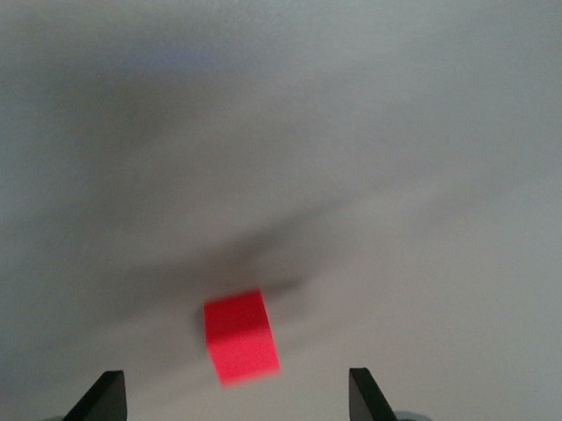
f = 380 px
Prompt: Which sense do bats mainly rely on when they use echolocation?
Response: They rely on hearing, listening for the echoes of their own calls.

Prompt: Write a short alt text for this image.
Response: A red cube sits on a plain pale surface near the two dark fingers of a gripper.

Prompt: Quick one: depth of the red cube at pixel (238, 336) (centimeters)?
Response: 20.4

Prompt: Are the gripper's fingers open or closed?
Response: Open

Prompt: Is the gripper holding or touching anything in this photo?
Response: No, the gripper doesn't appear to be holding or touching anything.

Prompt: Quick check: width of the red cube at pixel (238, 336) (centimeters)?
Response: 3.6

